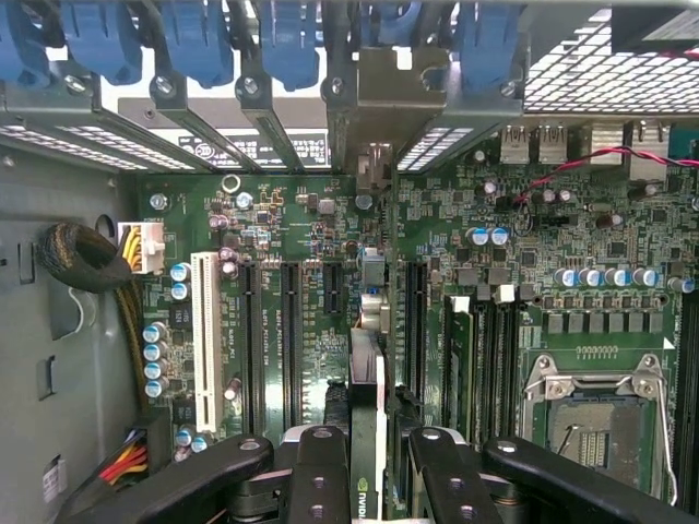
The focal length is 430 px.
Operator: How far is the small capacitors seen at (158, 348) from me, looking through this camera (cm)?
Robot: ~20.9 cm
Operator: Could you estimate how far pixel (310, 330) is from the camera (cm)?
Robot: ~21.6 cm
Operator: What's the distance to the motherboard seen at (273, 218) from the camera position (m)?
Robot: ~0.211 m
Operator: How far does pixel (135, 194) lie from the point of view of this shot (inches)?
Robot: ~8.2 in
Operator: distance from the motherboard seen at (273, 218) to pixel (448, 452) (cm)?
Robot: ~14.5 cm
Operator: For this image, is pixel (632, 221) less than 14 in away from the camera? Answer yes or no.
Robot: yes
